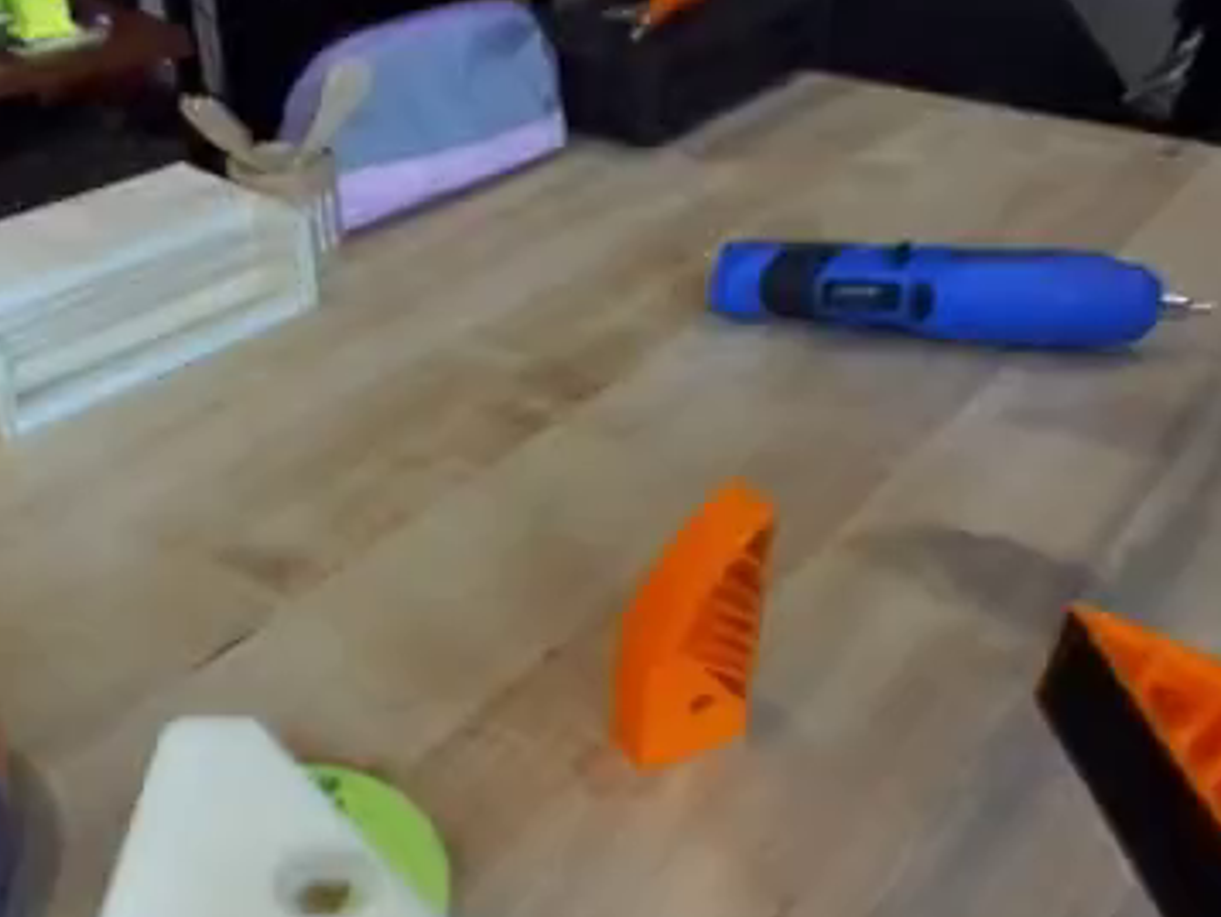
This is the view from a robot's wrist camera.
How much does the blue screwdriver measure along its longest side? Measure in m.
My estimate is 0.258 m.

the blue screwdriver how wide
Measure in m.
That'd be about 0.043 m.

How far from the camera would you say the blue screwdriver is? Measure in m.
The blue screwdriver sits about 0.588 m away.

